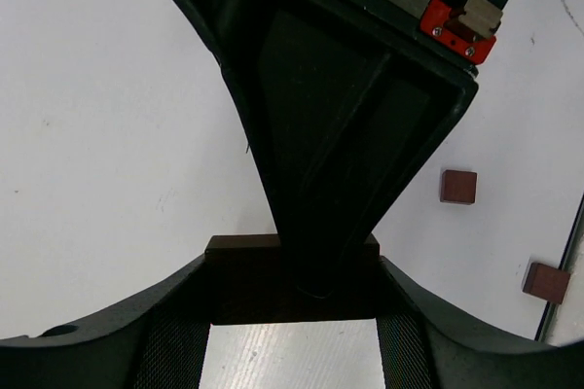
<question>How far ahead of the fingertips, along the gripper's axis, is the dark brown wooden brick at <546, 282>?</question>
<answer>Approx. 9.3 cm</answer>
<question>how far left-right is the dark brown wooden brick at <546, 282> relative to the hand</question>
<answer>Right 21.9 cm</answer>
